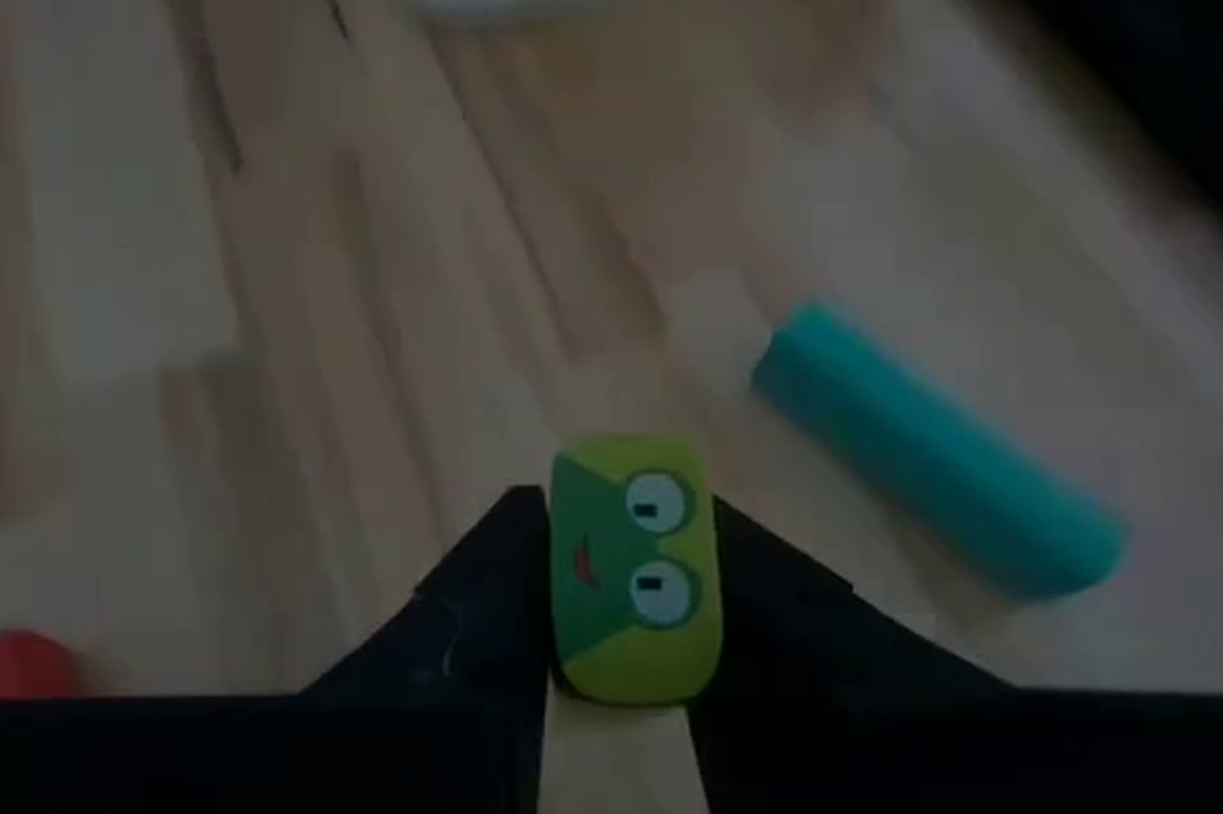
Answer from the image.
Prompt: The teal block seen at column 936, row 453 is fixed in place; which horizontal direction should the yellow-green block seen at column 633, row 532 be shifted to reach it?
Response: right

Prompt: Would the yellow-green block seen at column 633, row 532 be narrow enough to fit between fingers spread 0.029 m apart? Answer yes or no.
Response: yes

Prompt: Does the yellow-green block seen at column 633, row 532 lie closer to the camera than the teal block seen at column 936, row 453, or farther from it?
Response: closer

